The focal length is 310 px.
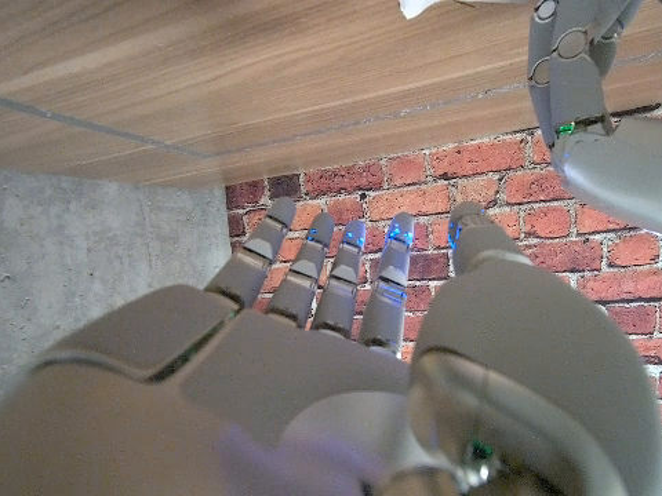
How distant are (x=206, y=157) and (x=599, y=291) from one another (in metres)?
0.80

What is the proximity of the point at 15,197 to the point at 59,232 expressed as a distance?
0.231 ft

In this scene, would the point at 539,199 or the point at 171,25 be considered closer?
the point at 171,25

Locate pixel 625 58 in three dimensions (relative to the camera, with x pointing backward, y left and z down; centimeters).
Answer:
(-32.8, -33.7, -20.0)

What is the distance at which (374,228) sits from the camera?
28.51 inches

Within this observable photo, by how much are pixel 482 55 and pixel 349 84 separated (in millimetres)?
132

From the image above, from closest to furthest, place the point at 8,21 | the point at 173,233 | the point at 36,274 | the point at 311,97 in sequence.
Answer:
the point at 8,21 < the point at 311,97 < the point at 36,274 < the point at 173,233

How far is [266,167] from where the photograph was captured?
67.1cm

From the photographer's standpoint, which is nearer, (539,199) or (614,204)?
(614,204)

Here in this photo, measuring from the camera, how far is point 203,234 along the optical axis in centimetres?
87.4

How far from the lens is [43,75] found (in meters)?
0.26

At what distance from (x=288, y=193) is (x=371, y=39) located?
0.55m

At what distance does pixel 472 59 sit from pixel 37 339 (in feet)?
2.30

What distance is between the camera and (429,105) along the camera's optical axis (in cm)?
41.2

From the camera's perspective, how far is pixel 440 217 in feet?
2.20

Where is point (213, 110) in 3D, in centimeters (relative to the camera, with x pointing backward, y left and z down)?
(-36.0, 13.0, -14.1)

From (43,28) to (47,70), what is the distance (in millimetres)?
57

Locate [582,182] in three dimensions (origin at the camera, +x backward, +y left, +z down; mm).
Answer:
(-147, -129, -31)

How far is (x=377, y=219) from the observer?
28.33 inches

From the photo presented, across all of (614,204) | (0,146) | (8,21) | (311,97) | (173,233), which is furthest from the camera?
(173,233)

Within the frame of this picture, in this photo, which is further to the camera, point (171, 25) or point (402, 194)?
point (402, 194)

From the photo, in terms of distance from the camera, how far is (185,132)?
0.42m

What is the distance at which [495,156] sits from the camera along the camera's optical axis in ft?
2.03
